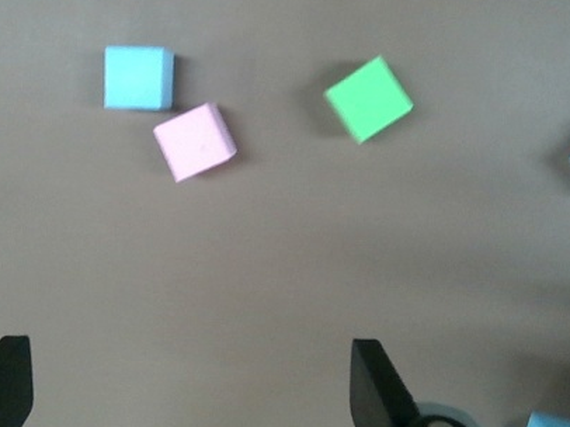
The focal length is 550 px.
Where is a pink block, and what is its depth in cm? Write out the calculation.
Pixel: (197, 143)
Opposite edges: (183, 114), (207, 168)
Apparent size = √((207 − 183)² + (168 − 114)²) = 59 px
Actual size ≈ 6.0 cm
Distance from the camera = focal length × actual size / apparent size = 550 × 6.0 / 59 = 55.9 cm
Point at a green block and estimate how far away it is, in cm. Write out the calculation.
Pixel: (368, 99)
Opposite edges: (340, 119), (396, 81)
Apparent size = √((396 − 340)² + (119 − 81)²) = 68 px
Actual size ≈ 6.4 cm
Distance from the camera = focal length × actual size / apparent size = 550 × 6.4 / 68 = 51.8 cm
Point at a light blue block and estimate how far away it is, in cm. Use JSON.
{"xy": [544, 424], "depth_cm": 59.7}
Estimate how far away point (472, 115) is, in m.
0.582
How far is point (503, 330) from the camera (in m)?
0.607
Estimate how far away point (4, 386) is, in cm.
13.4
